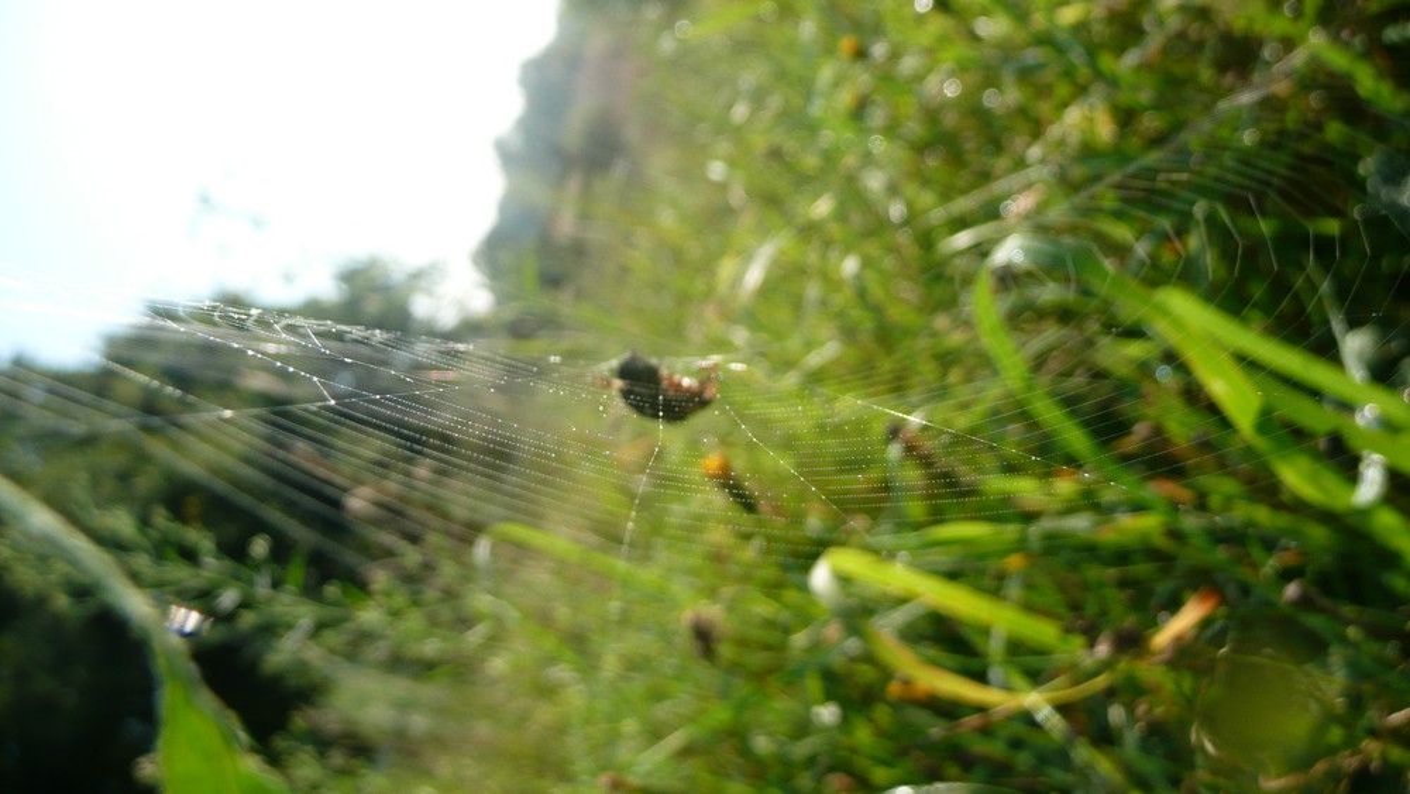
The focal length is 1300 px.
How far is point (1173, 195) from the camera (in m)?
0.338
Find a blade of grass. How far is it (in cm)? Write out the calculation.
Position in the image: (951, 600)
Edge pixels: (824, 554), (1086, 645)
Apparent span = √((1086 − 824)² + (645 − 554)²) = 277 px
True span ≈ 6.6 cm
Distance from the camera = focal length × true span ÷ apparent span = 1300 × 6.6 ÷ 277 = 31.0 cm
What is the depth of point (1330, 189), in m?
0.332
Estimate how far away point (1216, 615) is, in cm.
30.2
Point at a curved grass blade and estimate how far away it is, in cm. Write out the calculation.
Position in the image: (970, 686)
Edge pixels: (872, 649), (1108, 686)
Apparent span = √((1108 − 872)² + (686 − 649)²) = 239 px
True span ≈ 5.9 cm
Distance from the camera = focal length × true span ÷ apparent span = 1300 × 5.9 ÷ 239 = 32.1 cm
